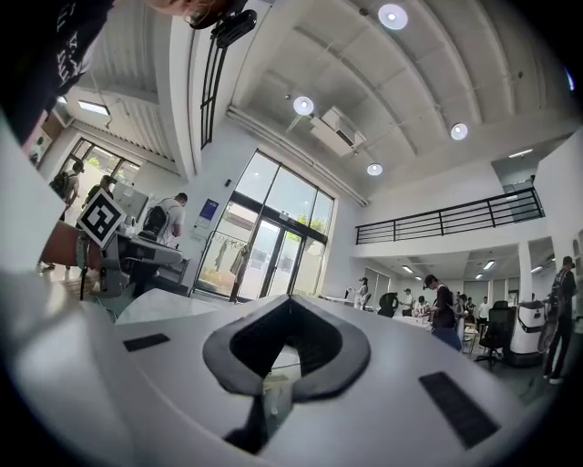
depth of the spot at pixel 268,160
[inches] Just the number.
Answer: 159.7
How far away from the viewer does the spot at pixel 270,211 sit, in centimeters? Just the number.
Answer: 383.9
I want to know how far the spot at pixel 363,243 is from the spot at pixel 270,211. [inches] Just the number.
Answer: 141.9
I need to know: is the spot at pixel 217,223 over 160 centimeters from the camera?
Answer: Yep
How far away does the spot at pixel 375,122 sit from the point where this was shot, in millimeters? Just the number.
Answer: 3302
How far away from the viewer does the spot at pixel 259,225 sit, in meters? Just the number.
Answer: 3.637
